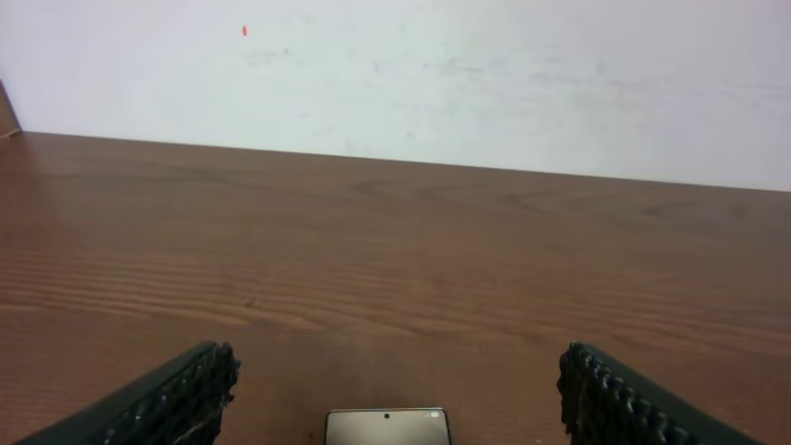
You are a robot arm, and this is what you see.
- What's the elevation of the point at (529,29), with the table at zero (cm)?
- 19.6 cm.
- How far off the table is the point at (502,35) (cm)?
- 18.6 cm.
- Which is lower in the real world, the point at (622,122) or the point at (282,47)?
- The point at (622,122).
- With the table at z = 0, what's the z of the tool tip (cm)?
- 16.4 cm.
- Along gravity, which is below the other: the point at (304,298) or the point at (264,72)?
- The point at (304,298).
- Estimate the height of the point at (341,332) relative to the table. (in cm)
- 0.0 cm.
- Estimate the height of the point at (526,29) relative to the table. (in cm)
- 19.6 cm.
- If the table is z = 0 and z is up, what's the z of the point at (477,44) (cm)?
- 17.1 cm.
